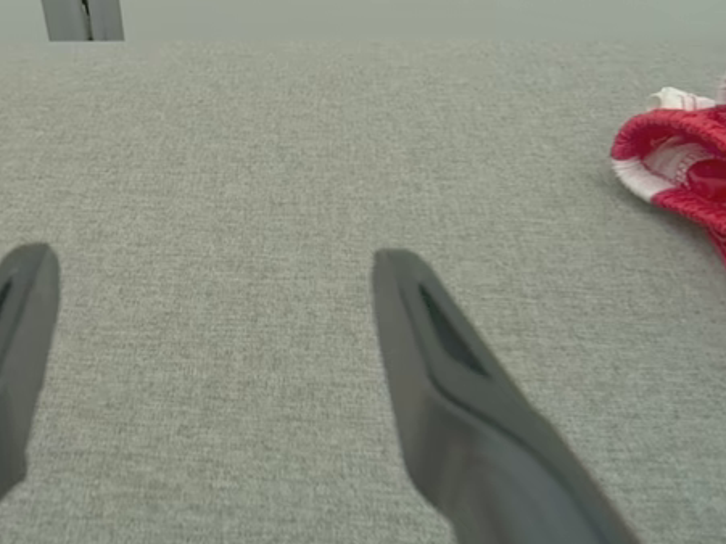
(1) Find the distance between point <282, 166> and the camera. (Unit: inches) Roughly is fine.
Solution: 13 in
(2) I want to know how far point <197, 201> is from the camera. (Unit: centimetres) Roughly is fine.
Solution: 30 cm
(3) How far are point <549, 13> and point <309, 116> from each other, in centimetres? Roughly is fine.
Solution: 49 cm
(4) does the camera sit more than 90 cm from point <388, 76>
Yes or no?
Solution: no
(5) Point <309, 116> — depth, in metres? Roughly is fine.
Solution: 0.36 m
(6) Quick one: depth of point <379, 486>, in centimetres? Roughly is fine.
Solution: 21 cm
